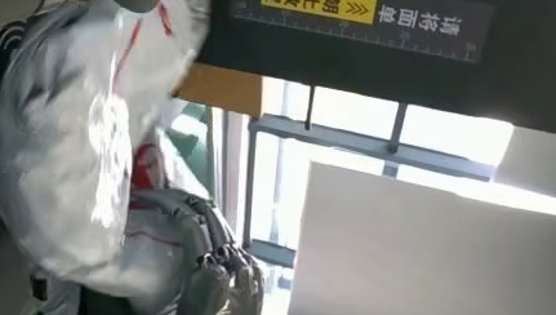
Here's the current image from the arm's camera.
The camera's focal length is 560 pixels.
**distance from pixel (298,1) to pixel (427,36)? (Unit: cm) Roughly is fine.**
10 cm

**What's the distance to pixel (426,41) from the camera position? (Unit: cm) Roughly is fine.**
44 cm

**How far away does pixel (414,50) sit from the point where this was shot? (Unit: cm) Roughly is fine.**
45 cm

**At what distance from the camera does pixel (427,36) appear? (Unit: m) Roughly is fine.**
0.44 m

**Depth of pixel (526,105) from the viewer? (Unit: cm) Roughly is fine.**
45 cm

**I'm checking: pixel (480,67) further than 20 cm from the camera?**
yep

